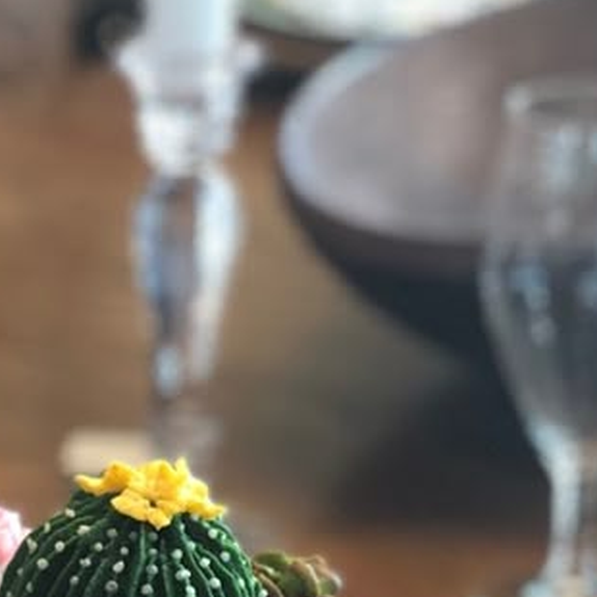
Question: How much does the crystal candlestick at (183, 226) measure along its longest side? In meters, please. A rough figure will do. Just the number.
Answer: 0.16

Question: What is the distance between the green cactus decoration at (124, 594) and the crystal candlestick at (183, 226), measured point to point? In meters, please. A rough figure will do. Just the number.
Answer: 0.59

